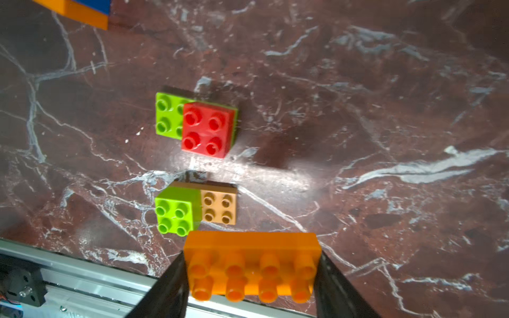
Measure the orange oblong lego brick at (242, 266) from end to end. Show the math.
True size ≈ 5.9 cm
Edges: (186, 266), (316, 268)
Size in the image = √((316 - 186)² + (268 - 266)²) = 130 px
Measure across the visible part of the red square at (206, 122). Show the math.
True size ≈ 3.3 cm
Edges: (201, 154), (210, 105)
Size in the image = √((210 - 201)² + (154 - 105)²) = 50 px
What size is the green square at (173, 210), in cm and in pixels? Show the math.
True size ≈ 3.7 cm
Edges: (155, 210), (201, 210)
Size in the image = 201 - 155 = 46 px
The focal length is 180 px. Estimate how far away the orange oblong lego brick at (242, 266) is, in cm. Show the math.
Distance = focal length × true size / size in the image = 180 × 5.9 / 130 = 8.2 cm
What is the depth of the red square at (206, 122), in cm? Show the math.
Distance = focal length × true size / size in the image = 180 × 3.3 / 50 = 11.9 cm
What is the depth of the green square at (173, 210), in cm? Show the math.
Distance = focal length × true size / size in the image = 180 × 3.7 / 46 = 14.5 cm
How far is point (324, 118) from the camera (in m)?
0.137
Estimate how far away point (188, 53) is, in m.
0.136
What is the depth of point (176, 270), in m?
0.077
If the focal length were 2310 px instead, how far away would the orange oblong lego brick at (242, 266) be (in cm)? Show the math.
Distance = focal length × true size / size in the image = 2310 × 5.9 / 130 = 104.8 cm
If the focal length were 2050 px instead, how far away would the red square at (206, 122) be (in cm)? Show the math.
Distance = focal length × true size / size in the image = 2050 × 3.3 / 50 = 135.3 cm
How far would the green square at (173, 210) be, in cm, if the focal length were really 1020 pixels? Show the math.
Distance = focal length × true size / size in the image = 1020 × 3.7 / 46 = 82.0 cm
